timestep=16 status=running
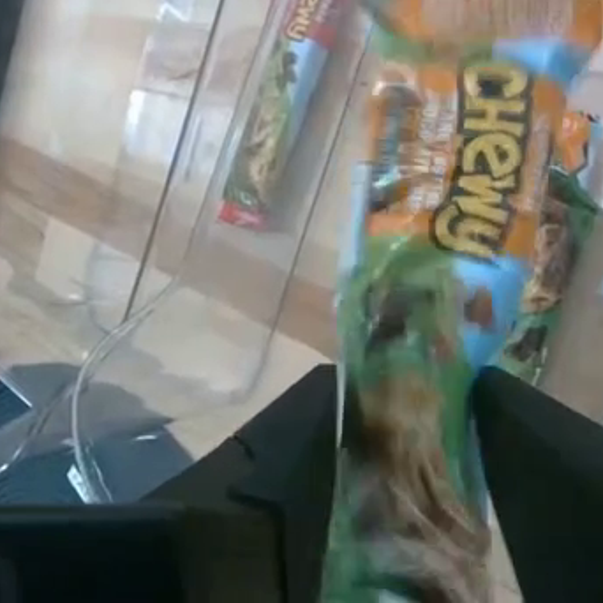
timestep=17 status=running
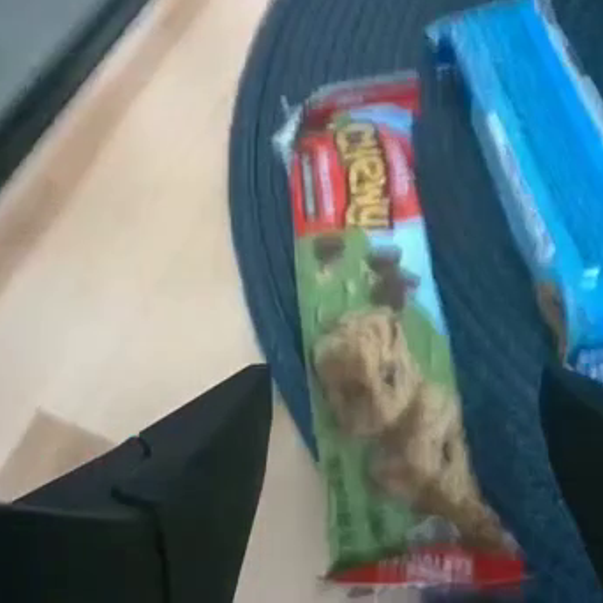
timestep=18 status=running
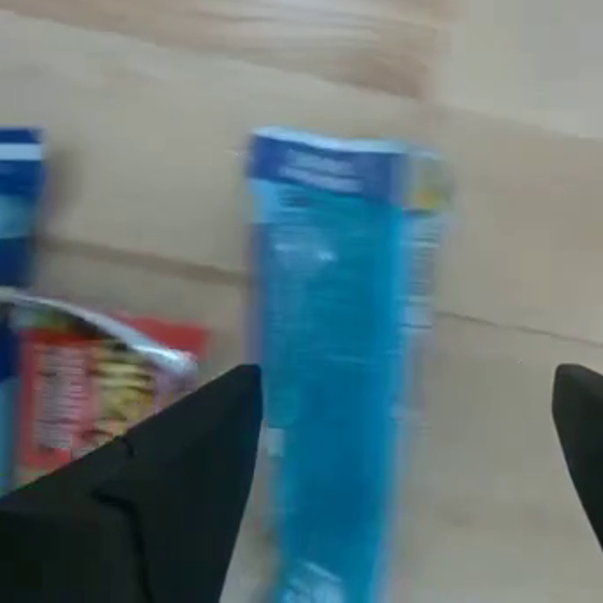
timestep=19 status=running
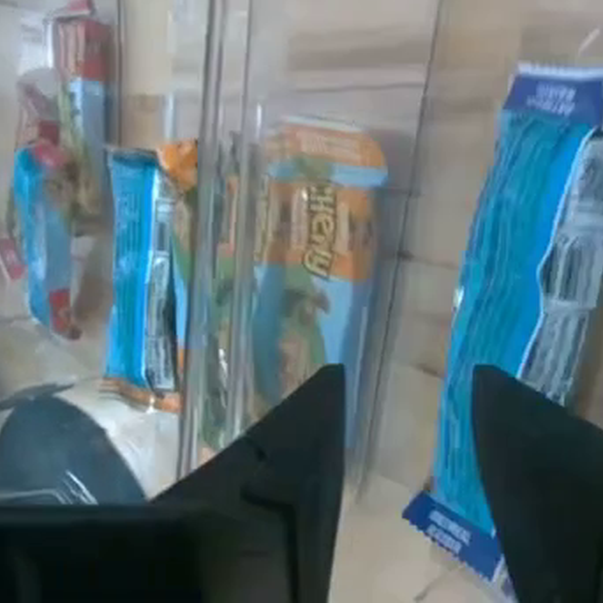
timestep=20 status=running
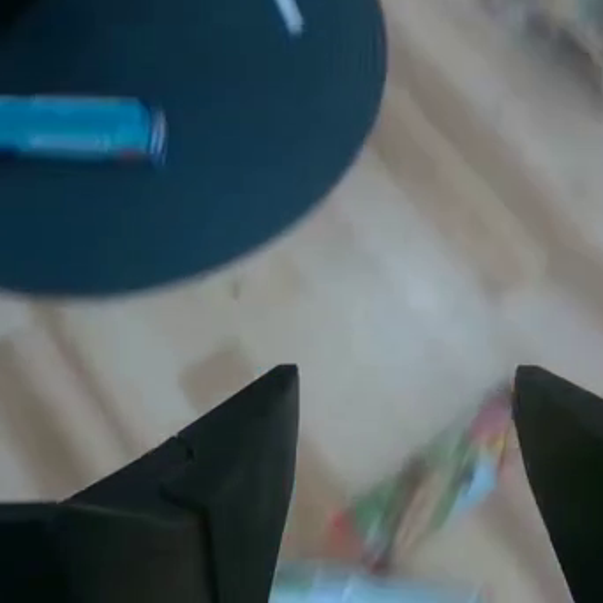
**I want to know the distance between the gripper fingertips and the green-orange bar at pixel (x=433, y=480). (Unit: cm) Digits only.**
20.9

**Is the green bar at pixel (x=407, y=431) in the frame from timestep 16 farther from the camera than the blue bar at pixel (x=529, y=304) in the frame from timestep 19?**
No

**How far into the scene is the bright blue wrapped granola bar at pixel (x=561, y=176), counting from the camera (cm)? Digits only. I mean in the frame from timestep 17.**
14.0

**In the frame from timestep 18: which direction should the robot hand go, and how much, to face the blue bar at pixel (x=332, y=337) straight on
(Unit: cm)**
left: 1.5, then up: 0.6

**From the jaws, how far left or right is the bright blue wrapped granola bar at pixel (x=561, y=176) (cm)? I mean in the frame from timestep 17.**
right: 4.0

